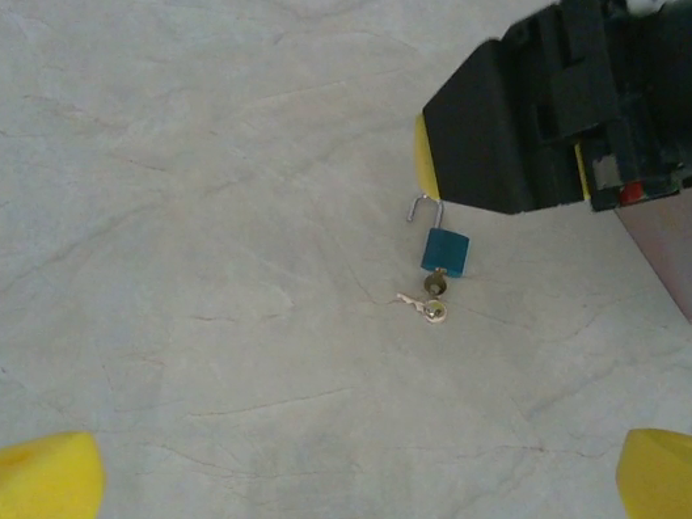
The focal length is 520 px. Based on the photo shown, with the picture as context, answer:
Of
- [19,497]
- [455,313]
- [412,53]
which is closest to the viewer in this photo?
[19,497]

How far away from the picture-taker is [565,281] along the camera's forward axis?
31.0 cm

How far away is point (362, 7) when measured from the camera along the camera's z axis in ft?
1.248

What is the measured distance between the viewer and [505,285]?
0.308 m

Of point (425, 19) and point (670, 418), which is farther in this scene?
point (425, 19)

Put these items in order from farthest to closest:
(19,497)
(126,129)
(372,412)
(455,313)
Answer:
(126,129) > (455,313) > (372,412) > (19,497)

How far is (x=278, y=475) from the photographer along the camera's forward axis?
26.7 cm

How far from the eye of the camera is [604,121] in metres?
0.143

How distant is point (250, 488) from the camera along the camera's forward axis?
26.4 cm

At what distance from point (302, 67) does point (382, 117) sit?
68mm

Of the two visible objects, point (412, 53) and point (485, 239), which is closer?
point (485, 239)

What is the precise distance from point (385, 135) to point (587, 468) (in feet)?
0.761

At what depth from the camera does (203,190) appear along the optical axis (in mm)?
323

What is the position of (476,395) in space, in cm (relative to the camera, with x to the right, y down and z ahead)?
(7.3, 7.6, 28.5)

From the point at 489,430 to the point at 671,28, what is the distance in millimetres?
208

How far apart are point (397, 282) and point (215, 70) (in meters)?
0.194

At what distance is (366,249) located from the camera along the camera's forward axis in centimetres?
31.3

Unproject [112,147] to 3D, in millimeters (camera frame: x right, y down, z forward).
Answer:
(-150, -72, 331)

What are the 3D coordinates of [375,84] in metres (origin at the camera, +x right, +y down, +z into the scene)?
(0.020, -0.121, 0.356)

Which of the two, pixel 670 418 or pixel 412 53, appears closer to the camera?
pixel 670 418

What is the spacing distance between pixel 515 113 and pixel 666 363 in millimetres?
211

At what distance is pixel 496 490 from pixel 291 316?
14.5 cm

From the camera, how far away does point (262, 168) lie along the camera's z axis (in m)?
0.330
